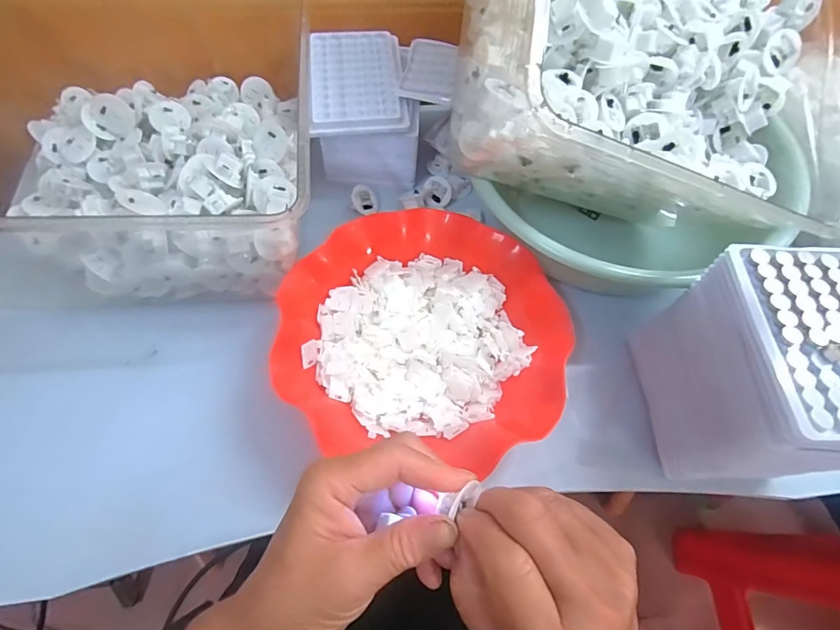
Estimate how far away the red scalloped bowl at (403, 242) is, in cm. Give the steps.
Edges: (272, 342), (575, 342)
Physical span ≈ 25.6 cm
Apparent span = 575 - 272 = 303 px
Focal length ≈ 440 px
Distance = focal length · physical span / apparent span = 440 · 25.6 / 303 = 37.2 cm
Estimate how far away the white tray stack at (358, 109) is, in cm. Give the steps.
Edges: (365, 31), (365, 183)
Physical span ≈ 16.2 cm
Apparent span = 183 - 31 = 152 px
Distance = focal length · physical span / apparent span = 440 · 16.2 / 152 = 46.9 cm
